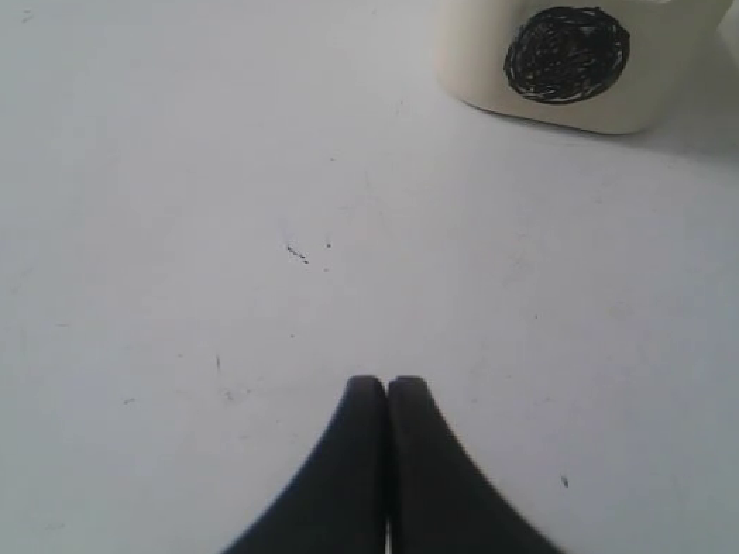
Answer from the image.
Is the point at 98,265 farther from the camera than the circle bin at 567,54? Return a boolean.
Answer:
false
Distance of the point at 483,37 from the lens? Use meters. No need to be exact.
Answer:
0.37 m
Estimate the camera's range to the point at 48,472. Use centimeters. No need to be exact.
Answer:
22 cm
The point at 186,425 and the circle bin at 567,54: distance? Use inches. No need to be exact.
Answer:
10 in
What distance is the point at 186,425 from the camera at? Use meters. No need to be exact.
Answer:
0.24 m
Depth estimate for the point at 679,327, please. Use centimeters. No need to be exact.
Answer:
31 cm
